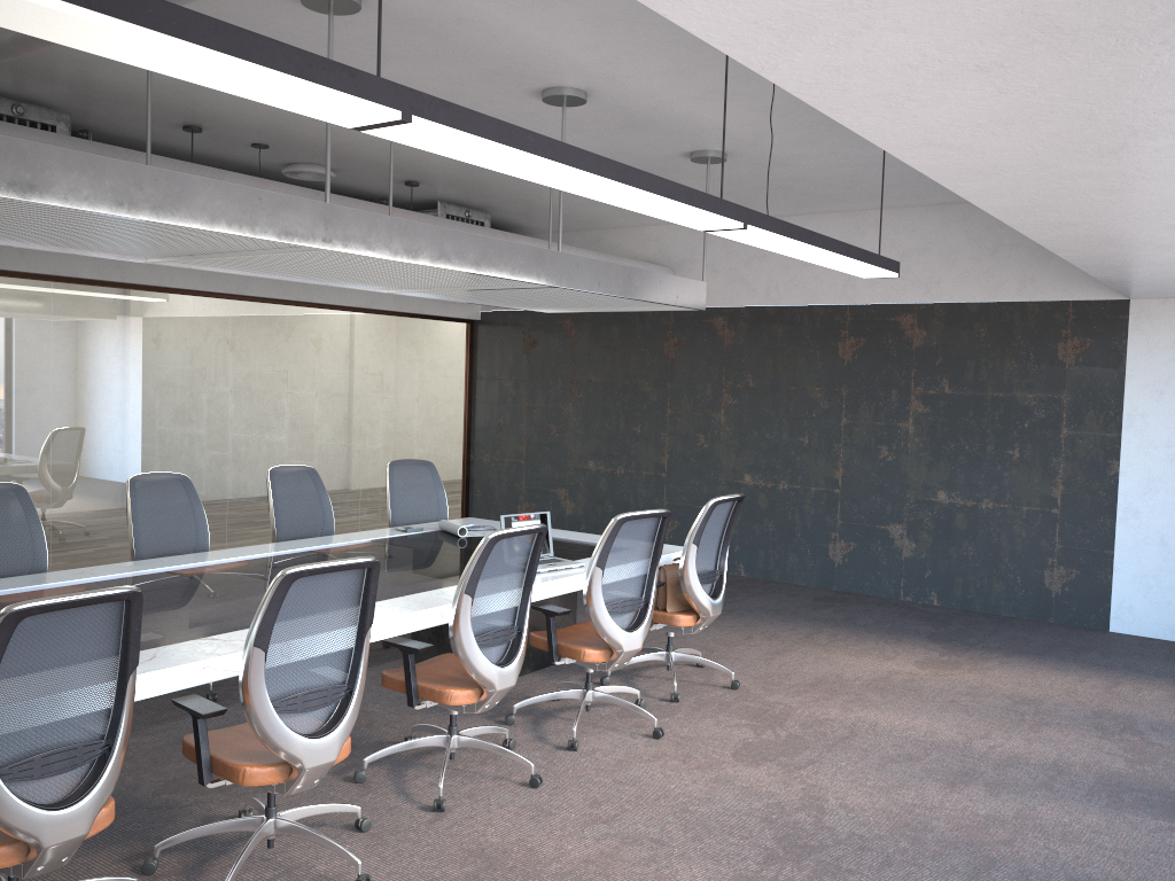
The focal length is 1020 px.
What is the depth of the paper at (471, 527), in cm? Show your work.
Endpoints: (440, 529), (496, 525)
Actual size ≈ 37.4 cm
Size in the image = √((496 - 440)² + (529 - 525)²) = 56 px
Distance from the camera = focal length · actual size / size in the image = 1020 · 37.4 / 56 = 681.2 cm
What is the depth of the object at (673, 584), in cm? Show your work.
Endpoints: (676, 561), (677, 612)
Actual size ≈ 30.6 cm
Size in the image = √((677 - 676)² + (612 - 561)²) = 51 px
Distance from the camera = focal length · actual size / size in the image = 1020 · 30.6 / 51 = 612.0 cm
